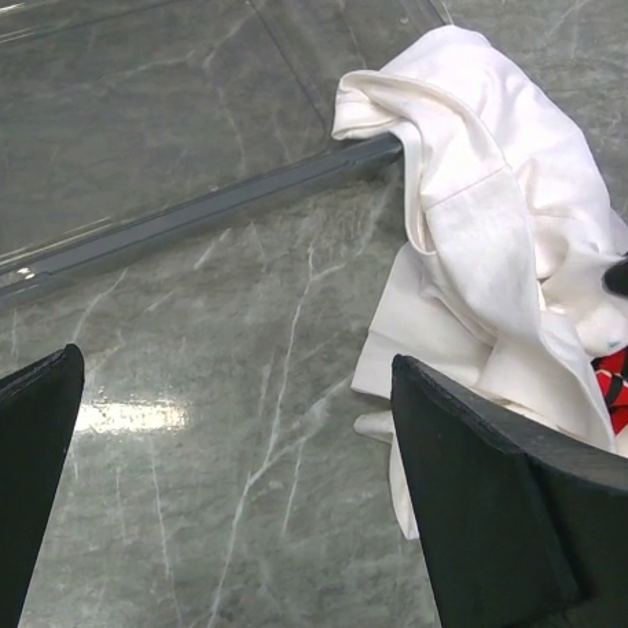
Q1. tcp to the white t-shirt seen at <492, 230> along the approach axis, how far
No need to be exact.
A1. approximately 16 cm

Q2. Checking alignment with the white t-shirt seen at <492, 230>: does the arm go left or right?
A2. right

